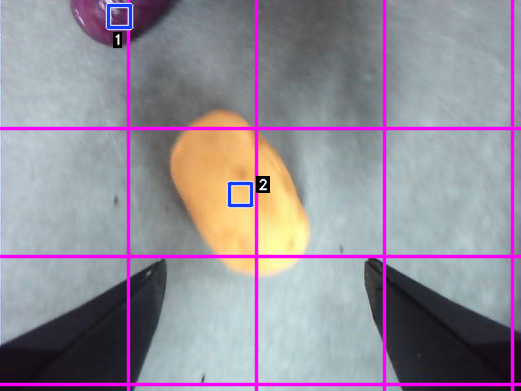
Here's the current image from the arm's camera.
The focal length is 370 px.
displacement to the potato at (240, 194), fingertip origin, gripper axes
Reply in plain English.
Travel 0.5in to the left, 0.4in up and 2.1in forward.
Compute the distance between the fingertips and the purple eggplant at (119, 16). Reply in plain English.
Close to 5.9in.
